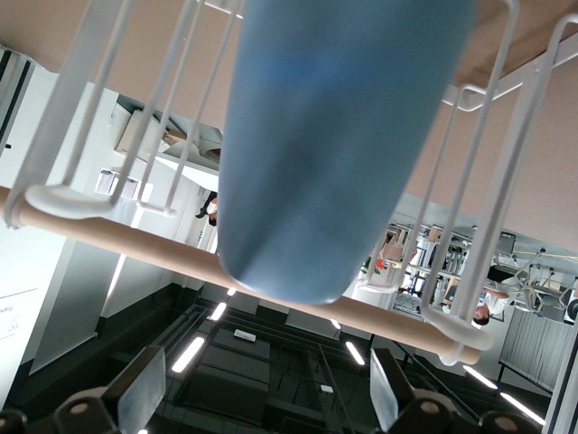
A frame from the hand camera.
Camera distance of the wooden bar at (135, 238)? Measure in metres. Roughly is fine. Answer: About 0.16 metres.
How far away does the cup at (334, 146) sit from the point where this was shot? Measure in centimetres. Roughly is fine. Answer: That's 11 centimetres.
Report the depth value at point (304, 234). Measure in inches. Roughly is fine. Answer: Estimated at 5 inches.
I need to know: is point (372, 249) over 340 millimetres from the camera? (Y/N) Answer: N
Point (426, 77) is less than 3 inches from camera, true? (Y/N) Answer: N
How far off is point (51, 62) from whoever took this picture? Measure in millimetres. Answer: I'd estimate 566 millimetres.
